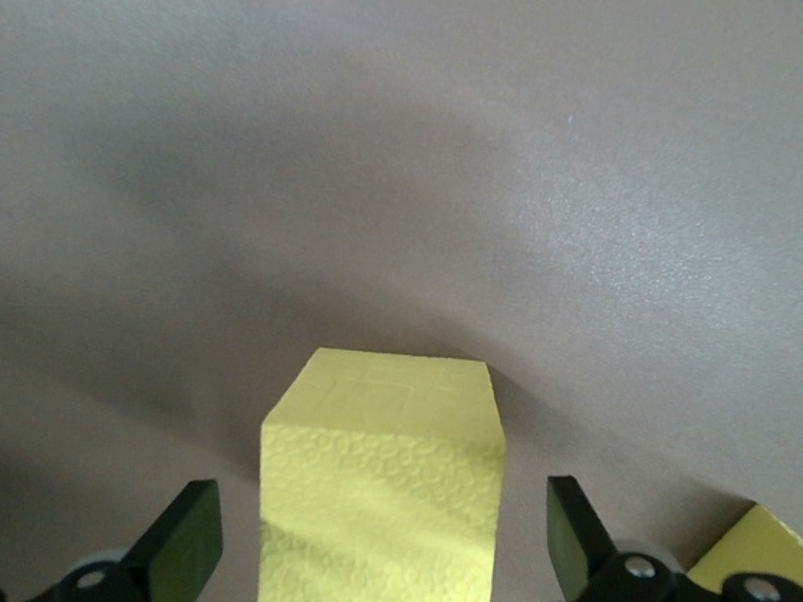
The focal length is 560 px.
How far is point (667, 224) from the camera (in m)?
0.183
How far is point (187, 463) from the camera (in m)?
0.204
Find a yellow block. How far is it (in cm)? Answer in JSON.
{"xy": [384, 444], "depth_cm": 13.3}
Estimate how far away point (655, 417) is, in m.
0.194
